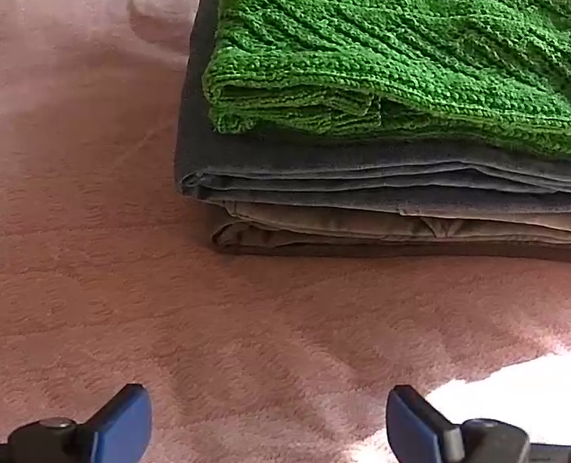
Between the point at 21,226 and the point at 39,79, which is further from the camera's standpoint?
the point at 39,79

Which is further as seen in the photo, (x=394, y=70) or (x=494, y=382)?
(x=494, y=382)

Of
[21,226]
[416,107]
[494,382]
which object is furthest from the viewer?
[21,226]

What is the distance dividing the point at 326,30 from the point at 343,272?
0.139 metres

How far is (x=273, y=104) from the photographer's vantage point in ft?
0.877

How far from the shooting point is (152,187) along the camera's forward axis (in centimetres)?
37.5

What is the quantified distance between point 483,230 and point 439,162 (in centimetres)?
5.9

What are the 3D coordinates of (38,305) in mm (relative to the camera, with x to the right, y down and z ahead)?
(-148, 44, 327)

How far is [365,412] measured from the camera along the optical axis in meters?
0.298

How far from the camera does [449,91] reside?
26.4 cm

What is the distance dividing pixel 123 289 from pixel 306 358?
4.57 inches

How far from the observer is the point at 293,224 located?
12.36 inches

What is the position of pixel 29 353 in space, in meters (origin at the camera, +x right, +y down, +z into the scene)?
(-0.149, 0.071, 0.312)

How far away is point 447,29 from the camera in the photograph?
299mm

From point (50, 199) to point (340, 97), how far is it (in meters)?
0.210

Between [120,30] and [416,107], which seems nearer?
[416,107]

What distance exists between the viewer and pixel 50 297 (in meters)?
0.330

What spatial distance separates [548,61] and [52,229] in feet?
1.041

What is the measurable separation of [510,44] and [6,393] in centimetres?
34.6

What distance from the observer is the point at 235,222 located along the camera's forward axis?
34.3 cm

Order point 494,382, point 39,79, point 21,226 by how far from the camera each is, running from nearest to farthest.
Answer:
point 494,382, point 21,226, point 39,79

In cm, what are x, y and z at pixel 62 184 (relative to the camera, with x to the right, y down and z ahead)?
(-14.9, -3.2, 36.9)

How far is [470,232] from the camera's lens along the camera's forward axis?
314 mm
